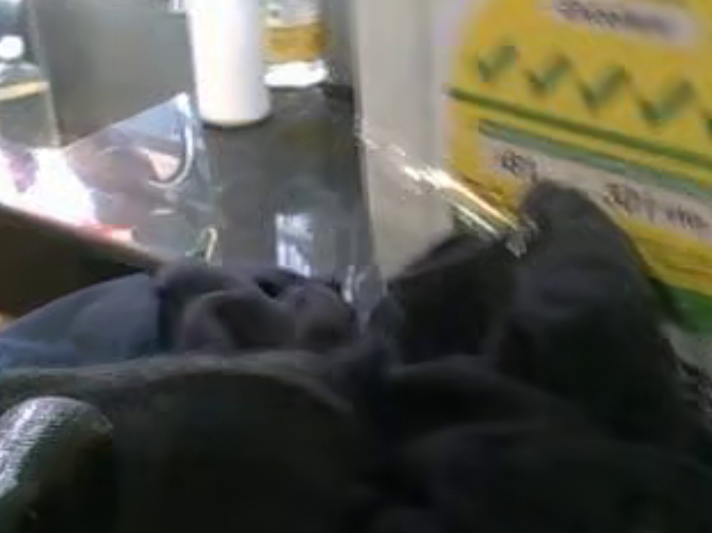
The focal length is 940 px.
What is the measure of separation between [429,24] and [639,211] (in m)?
0.070

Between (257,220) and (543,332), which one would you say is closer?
(543,332)

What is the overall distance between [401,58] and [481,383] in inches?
3.86

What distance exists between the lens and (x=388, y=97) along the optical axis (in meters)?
0.263

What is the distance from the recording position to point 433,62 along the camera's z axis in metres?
0.242

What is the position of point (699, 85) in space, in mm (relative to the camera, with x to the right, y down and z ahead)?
(67, -35, 190)

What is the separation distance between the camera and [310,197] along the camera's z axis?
2.122 ft

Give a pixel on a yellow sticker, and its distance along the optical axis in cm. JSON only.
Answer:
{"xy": [623, 126], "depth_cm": 20.7}

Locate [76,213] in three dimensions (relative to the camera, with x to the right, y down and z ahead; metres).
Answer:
(-0.187, -0.034, 0.634)

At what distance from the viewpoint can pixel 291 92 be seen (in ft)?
2.610

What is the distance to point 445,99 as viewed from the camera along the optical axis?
0.245 metres

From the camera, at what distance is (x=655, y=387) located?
0.645 ft

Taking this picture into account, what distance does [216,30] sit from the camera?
0.724m

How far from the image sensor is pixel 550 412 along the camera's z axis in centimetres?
19.2

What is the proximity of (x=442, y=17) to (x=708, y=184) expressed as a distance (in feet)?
0.249

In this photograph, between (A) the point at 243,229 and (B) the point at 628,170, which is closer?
(B) the point at 628,170

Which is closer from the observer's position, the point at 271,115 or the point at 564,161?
the point at 564,161

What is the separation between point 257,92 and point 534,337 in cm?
59.1
